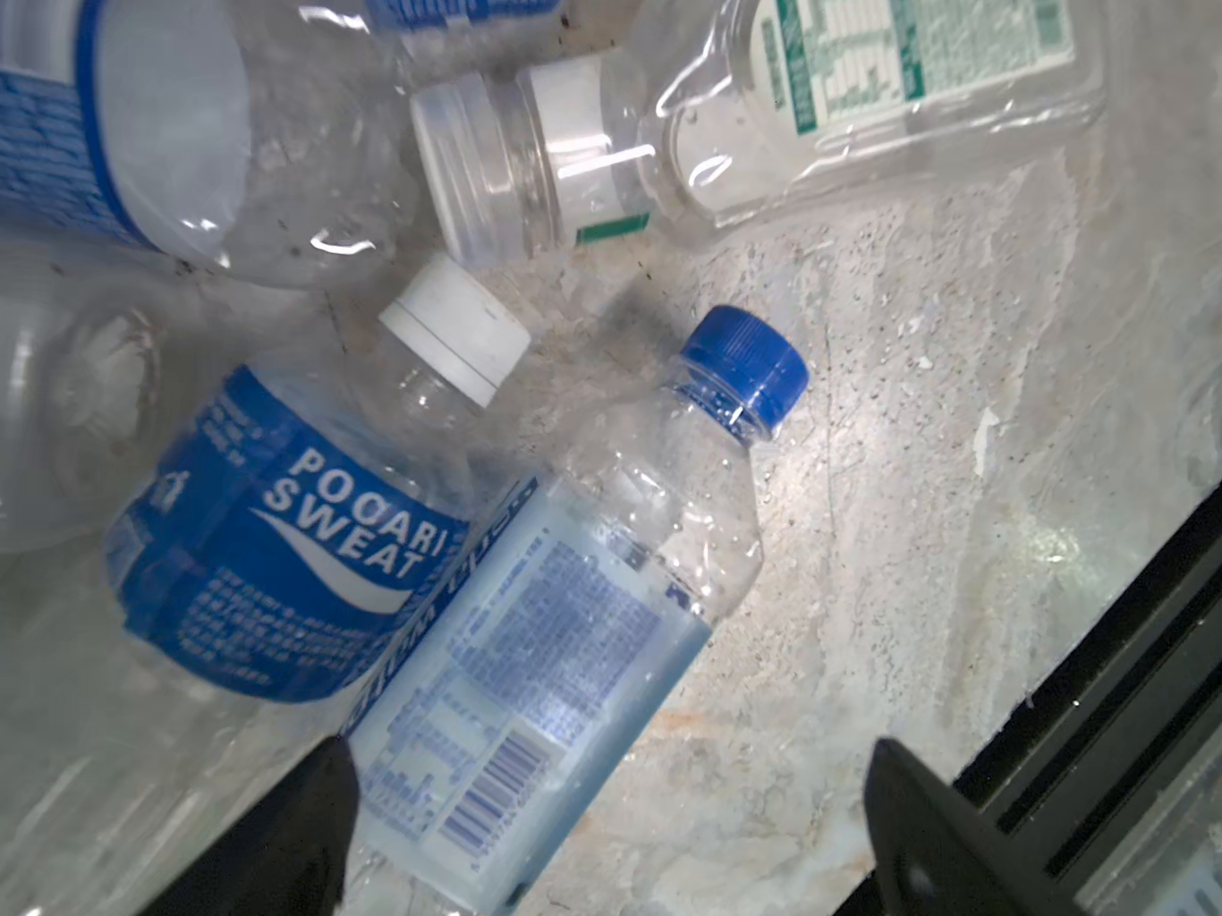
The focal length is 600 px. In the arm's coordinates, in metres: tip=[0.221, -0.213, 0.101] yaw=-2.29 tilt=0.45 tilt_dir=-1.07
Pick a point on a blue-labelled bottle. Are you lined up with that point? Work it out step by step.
Blue-labelled bottle: pixel (535, 682)
Going straight down, the gripper lands at: (576, 664)
Error right in the image: about -0.008 m
Error up in the image: about -0.003 m
Image right, in the arm's axes = (cos(yaw), sin(yaw)) = (cos(-2.29), sin(-2.29)) = (-0.659, -0.752)
Image up, in the arm's axes = (-sin(yaw), cos(yaw)) = (0.752, -0.659)
Move = error right * image right + error up * image up = -0.008 * (-0.659, -0.752) + (-0.003) * (0.752, -0.659) = (0.003, 0.008) m
Target = tip + move = (0.221, -0.213) + (0.003, 0.008) = (0.224, -0.205) m
Length of the move = sqrt(0.003^2 + 0.008^2) = 0.009 m
Lined up (within 0.02 m)? 0.009 < 0.02, so yes
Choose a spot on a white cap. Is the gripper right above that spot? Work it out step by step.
White cap: pixel (445, 317)
Going straight down, the gripper lands at: (576, 664)
Error right in the image: about -0.027 m
Error up in the image: about 0.070 m
Image right, in the arm's axes = (cos(yaw), sin(yaw)) = (cos(-2.29), sin(-2.29)) = (-0.659, -0.752)
Image up, in the arm's axes = (-sin(yaw), cos(yaw)) = (0.752, -0.659)
Move = error right * image right + error up * image up = -0.027 * (-0.659, -0.752) + 0.070 * (0.752, -0.659) = (0.070, -0.026) m
Target = tip + move = (0.221, -0.213) + (0.070, -0.026) = (0.291, -0.239) m
Length of the move = sqrt(0.070^2 + (-0.026)^2) = 0.075 m
Lined up (within 0.02 m)? 0.075 >= 0.02, so no
